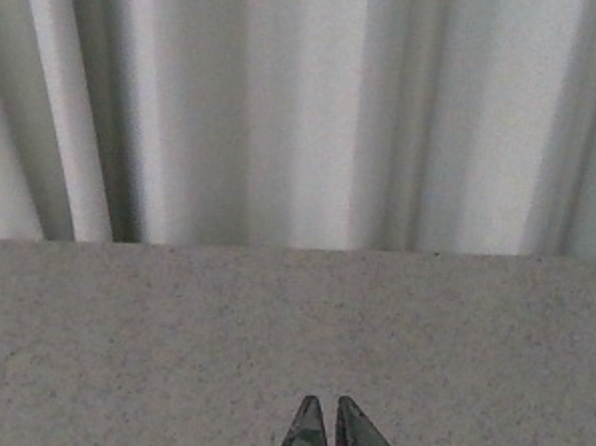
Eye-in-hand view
* **pixel (460,390) depth:** 19.6 inches.
* **sensor-to-pixel (308,376) distance:** 19.7 inches.
* **pixel (9,332) distance from viewpoint:** 20.5 inches.
* **viewer distance to pixel (548,125):** 22.6 inches.
